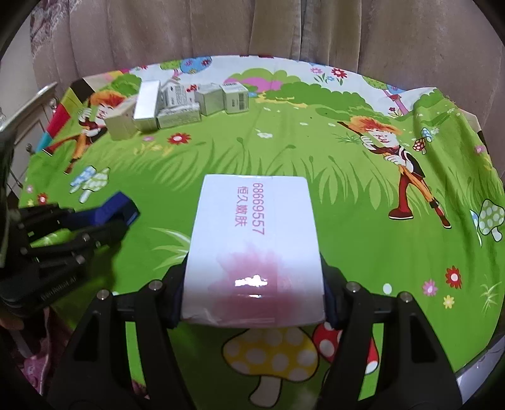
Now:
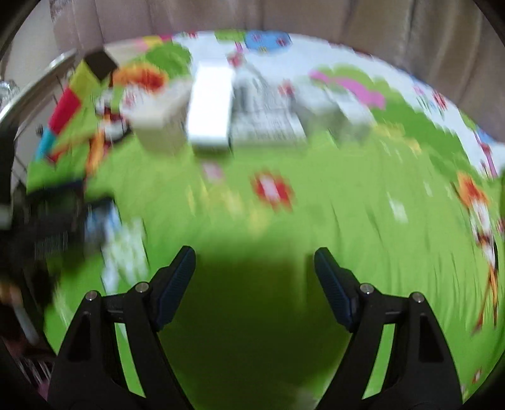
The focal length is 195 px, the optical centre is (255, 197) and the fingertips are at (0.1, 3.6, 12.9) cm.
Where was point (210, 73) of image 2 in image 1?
[146, 85]
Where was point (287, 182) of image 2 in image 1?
[187, 133]
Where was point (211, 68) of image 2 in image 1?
[148, 82]
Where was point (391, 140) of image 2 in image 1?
[275, 103]
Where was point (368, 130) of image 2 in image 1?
[252, 100]
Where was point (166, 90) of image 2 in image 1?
[123, 103]
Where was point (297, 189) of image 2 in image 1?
[193, 135]
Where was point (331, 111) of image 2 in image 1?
[219, 93]
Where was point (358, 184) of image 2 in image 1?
[234, 127]
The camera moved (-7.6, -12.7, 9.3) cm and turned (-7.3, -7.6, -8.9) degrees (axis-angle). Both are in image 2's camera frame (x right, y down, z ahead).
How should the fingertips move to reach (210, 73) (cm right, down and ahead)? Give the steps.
Same point in image 1: (146, 85)
Lens distortion: too large to triangulate
Depth by eye ≈ 15.7 cm
Right of the camera ≈ -4.4 cm
Down from the camera ≈ -12.0 cm
From the fingertips = (right, down, depth) - fingertips = (-4.4, -12.0, 15.7) - (0.1, 3.6, 12.9) = (-4.5, -15.6, 2.8) cm
Between the fingers? no
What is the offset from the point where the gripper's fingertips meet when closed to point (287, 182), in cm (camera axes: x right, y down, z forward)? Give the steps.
Same point in image 1: (187, 133)
Lens distortion: too large to triangulate
Depth by eye ≈ 17.2 cm
Right of the camera = (x - centre x) × depth / focal length = (287 - 255) × 17.2 / 195 = 2.8 cm
Down from the camera = (y - centre y) × depth / focal length = (182 - 197) × 17.2 / 195 = -1.3 cm
From the fingertips = (right, down, depth) - fingertips = (2.8, -1.3, 17.2) - (0.1, 3.6, 12.9) = (2.7, -4.9, 4.3) cm
Between the fingers? no
